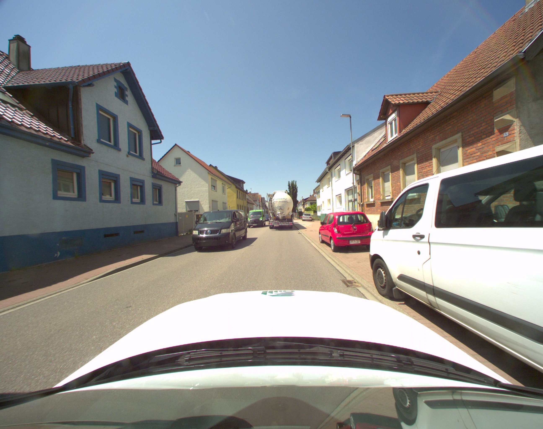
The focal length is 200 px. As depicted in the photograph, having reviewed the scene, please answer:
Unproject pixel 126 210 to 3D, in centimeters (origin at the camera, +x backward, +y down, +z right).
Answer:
(-1093, -17, -802)

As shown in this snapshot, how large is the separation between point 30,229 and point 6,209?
28 cm

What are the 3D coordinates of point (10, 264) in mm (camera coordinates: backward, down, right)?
(-1918, 478, -2504)

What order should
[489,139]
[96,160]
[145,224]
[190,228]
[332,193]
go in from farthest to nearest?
[332,193] > [190,228] > [145,224] > [96,160] > [489,139]

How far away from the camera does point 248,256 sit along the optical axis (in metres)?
7.57

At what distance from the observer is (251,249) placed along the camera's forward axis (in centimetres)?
915

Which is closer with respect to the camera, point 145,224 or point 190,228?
point 145,224

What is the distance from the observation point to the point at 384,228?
11.7 ft

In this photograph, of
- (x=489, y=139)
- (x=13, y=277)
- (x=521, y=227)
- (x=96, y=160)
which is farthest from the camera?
(x=96, y=160)

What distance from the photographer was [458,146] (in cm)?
629

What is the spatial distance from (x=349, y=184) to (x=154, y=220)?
48.1 ft

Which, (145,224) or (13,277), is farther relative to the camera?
(145,224)

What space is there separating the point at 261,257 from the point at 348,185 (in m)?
12.4

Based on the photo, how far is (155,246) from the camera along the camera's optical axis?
35.8 ft

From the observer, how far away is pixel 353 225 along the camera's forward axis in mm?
7516

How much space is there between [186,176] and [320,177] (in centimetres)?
1760

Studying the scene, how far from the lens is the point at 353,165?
15.6m

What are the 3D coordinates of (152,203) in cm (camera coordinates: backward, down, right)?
(-1315, -61, -797)

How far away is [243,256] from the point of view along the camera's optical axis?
7.46 meters

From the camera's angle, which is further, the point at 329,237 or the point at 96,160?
the point at 96,160

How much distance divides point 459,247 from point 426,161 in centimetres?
736

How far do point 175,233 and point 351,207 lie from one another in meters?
14.3

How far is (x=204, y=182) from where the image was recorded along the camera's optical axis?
2385cm
